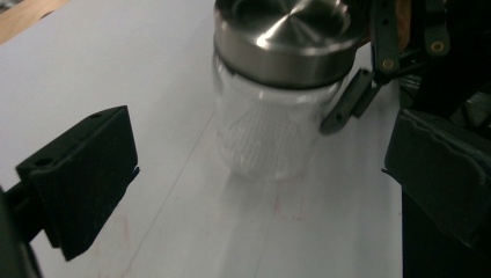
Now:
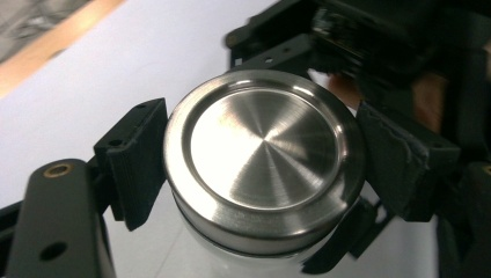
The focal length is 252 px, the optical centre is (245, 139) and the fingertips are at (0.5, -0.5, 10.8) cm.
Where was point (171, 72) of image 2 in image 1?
[168, 33]
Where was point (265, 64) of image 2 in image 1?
out of view
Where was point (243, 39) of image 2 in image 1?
out of view
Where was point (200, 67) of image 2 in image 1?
[197, 29]
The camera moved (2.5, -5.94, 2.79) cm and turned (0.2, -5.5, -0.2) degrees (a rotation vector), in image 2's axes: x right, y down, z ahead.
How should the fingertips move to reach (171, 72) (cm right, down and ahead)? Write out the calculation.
Match in image 1: (168, 33)
Lens distortion: small
Without the rotation = (168, 33) rotated by (-0.2, 5.5, 0.2) degrees = (194, 36)
Shift in y = 36 − 72 = -36 px
Pixels from centre = 36 − 139 = -103 px
Depth = (focal length × move down − pixels from centre × move ahead) ÷ shift = (252 × (-5.94) − (-103) × 2.79) ÷ (-36) = (-1496.88 − (-287.37)) ÷ (-36) = -1209.51 ÷ (-36) = 33.6 cm
Right of the camera = (x − centre x) × depth ÷ focal length = (171 − 245) × 33.6 ÷ 252 = -9.9 cm
Down from the camera = (y − centre y) × depth ÷ focal length = (72 − 139) × 33.6 ÷ 252 = -8.9 cm
Offset = (right, down, depth) − fingertips = (-9.9, -8.9, 33.6) − (0.5, -0.5, 10.8) = (-10.4, -8.4, 22.8) cm
Between the fingers? no
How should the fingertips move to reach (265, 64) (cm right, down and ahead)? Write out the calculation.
Match in image 1: out of view, so can't triangulate
Depth by eye ≈ 12.6 cm
Right of the camera = (x − centre x) × depth ÷ focal length = (265 − 245) × 12.6 ÷ 252 = 1.0 cm
Down from the camera = (y − centre y) × depth ÷ focal length = (64 − 139) × 12.6 ÷ 252 = -3.8 cm
Offset = (right, down, depth) − fingertips = (1.0, -3.8, 12.6) − (0.5, -0.5, 10.8) = (0.5, -3.3, 1.8) cm
Between the fingers? no
